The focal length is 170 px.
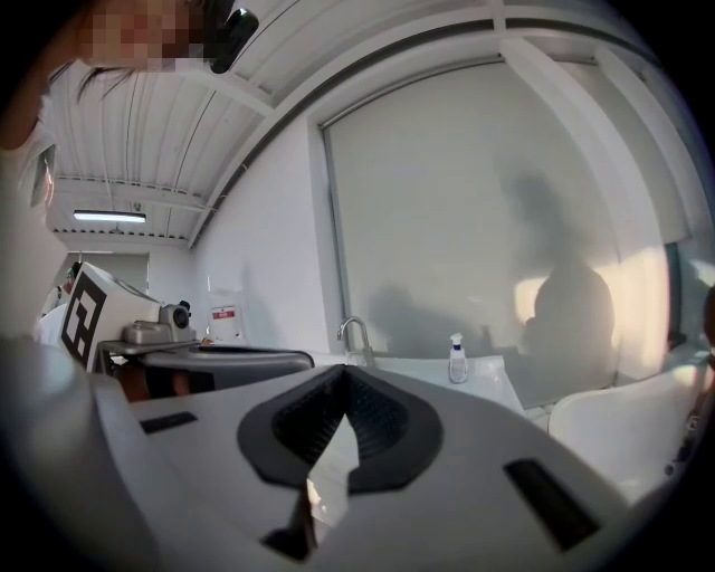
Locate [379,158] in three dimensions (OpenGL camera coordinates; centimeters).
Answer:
(14.5, 74.2, -83.6)

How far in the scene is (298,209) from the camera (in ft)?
3.16

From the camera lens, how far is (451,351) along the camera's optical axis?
0.48 m

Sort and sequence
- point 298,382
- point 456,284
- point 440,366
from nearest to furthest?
point 298,382 → point 440,366 → point 456,284

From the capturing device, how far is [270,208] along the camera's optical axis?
1.14m

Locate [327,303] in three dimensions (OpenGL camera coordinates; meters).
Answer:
(-0.137, -0.090, -0.871)

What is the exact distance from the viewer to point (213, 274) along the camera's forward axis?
6.336ft

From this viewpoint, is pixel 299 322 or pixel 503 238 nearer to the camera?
pixel 503 238

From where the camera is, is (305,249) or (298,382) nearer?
(298,382)

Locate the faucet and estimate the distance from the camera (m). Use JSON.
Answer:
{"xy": [366, 352], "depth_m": 0.618}

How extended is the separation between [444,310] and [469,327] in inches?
5.33

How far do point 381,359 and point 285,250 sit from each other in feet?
2.77

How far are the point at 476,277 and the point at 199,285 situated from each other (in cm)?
391.9

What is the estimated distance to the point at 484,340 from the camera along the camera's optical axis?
59.3 centimetres

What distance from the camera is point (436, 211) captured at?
0.70 m

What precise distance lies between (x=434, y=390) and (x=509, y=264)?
2.544ft

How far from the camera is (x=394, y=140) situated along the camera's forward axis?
783 mm

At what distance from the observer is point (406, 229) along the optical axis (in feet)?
2.53
